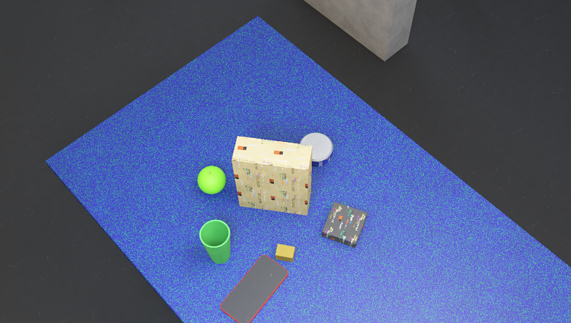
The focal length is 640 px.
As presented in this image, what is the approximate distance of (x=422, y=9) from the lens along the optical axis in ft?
9.262

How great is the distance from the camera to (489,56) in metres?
2.677

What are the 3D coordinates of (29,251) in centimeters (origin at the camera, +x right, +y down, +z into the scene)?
(-90.2, 31.7, 225.8)

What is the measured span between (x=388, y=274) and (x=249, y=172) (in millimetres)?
391

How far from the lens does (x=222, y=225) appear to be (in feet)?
4.598

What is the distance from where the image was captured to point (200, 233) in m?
1.378

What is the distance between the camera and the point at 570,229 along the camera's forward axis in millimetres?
2263

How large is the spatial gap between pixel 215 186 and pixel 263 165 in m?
0.205

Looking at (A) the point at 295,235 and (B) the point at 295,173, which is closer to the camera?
(B) the point at 295,173

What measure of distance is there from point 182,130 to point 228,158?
0.490 ft

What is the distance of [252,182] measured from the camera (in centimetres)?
142.4

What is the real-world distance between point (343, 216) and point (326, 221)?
0.137ft

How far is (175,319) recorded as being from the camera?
2.122m

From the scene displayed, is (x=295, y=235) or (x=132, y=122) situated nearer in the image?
(x=295, y=235)

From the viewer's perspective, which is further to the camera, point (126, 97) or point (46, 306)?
point (126, 97)

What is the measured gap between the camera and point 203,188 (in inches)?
59.80

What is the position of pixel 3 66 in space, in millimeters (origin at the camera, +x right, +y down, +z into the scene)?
(-1191, -402, 2700)
